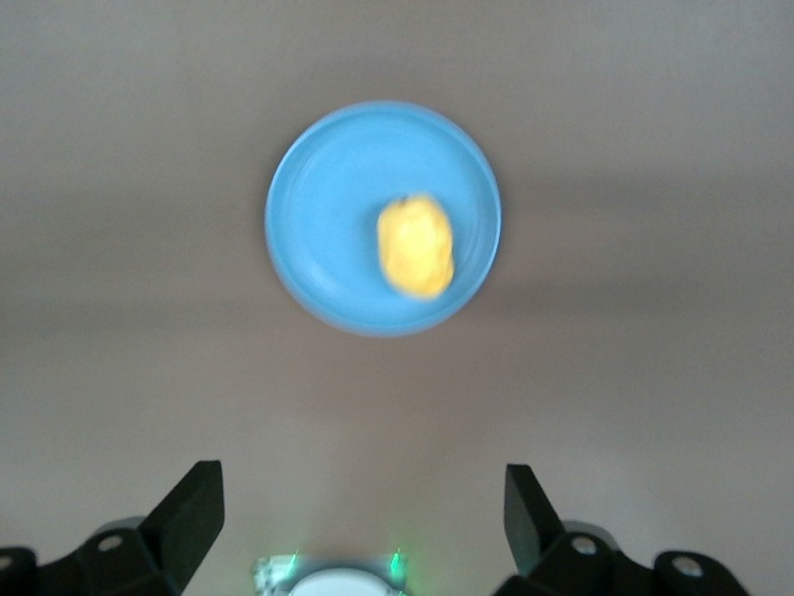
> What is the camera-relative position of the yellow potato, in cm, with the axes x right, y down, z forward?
(1.2, -5.6, 38.5)
